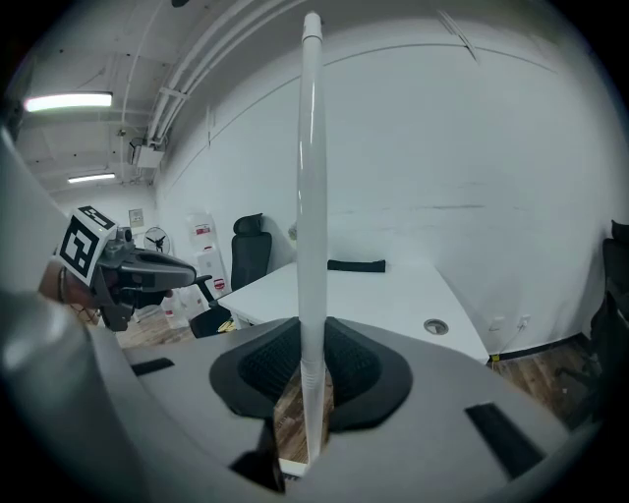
Camera distance of the handle near (312,196)? A rough figure will do.
About 9 centimeters
Given pixel (377,338) and pixel (418,321), return the one farther from the camera.
Pixel (418,321)
Camera-to-pixel (302,233) range? A rough figure will do.
About 9 centimeters
